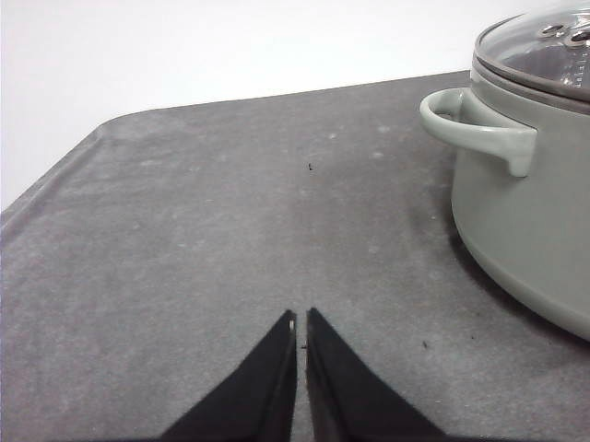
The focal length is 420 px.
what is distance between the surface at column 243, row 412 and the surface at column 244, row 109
65.8 cm

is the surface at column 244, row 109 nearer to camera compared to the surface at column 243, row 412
no

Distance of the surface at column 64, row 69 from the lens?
69.9 cm

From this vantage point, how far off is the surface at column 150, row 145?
59.8 cm

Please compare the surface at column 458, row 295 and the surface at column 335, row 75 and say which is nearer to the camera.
the surface at column 458, row 295

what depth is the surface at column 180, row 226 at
40.2 cm

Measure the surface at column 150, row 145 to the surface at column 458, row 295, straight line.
47.8 cm

